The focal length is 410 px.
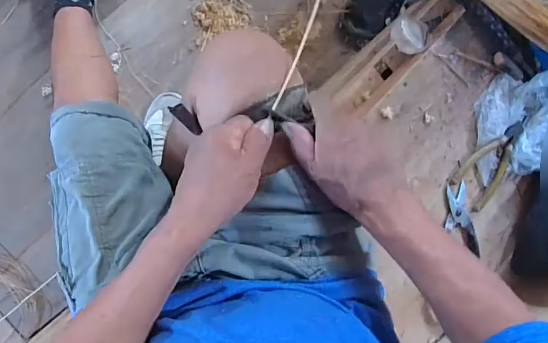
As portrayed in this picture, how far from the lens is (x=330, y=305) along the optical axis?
0.36 metres

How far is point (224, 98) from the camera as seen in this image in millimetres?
382

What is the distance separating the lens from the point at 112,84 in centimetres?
59.4

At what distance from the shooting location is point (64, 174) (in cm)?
46.0

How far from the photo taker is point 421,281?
331 millimetres

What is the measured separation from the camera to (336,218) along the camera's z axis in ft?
1.34

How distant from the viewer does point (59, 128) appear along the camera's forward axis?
47.6cm

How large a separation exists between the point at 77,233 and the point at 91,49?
0.31m

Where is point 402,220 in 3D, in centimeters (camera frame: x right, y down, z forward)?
(11.3, 4.2, 34.2)

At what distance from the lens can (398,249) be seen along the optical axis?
34.0 cm

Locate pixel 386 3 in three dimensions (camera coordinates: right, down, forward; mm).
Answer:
(245, -339, 778)

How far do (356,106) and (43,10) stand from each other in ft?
2.11

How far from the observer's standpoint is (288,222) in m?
0.39

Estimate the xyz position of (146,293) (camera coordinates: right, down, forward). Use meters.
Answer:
(-0.100, 0.099, 0.309)

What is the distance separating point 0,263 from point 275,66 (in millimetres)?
726

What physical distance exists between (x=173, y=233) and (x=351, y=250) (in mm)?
192
